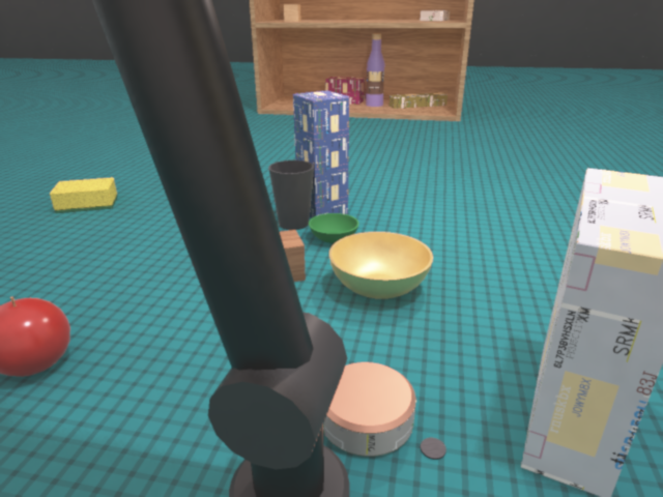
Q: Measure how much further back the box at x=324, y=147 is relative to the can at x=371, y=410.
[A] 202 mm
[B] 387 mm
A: B
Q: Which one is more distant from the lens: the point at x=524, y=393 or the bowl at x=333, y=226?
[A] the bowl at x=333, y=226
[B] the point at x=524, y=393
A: A
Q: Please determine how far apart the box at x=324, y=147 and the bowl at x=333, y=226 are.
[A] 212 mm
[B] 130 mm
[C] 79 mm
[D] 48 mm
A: B
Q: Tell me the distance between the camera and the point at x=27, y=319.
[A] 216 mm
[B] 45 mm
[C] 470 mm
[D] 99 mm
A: C
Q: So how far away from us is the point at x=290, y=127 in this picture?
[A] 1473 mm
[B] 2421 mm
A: A
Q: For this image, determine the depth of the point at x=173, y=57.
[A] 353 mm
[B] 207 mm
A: B
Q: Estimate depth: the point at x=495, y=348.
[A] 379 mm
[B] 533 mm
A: B
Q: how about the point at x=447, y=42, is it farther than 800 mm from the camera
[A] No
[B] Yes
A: B
